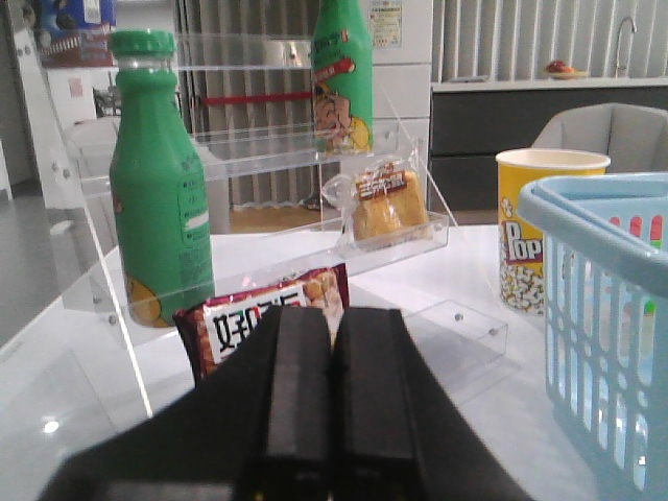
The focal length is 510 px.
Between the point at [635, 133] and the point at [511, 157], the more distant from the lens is the point at [635, 133].
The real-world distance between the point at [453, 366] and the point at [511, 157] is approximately twenty-seven centimetres.
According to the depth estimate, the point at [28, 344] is fifty-six centimetres from the camera.
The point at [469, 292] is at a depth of sixty-seven centimetres.
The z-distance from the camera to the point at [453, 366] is fifty centimetres.
